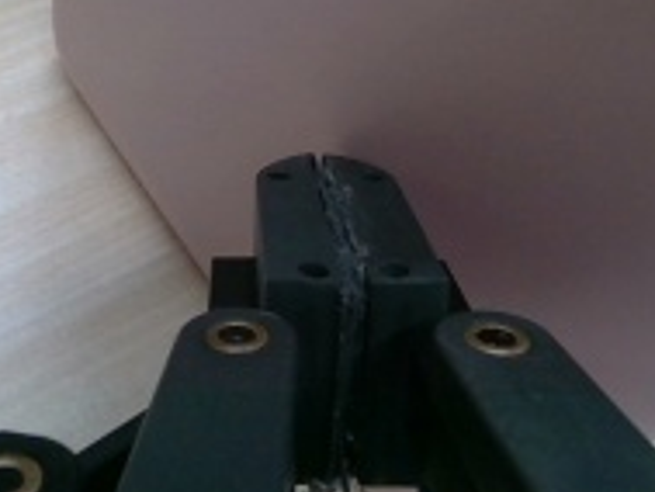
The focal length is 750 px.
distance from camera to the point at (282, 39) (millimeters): 97
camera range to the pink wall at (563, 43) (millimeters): 72
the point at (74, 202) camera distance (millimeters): 165
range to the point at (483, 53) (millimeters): 78
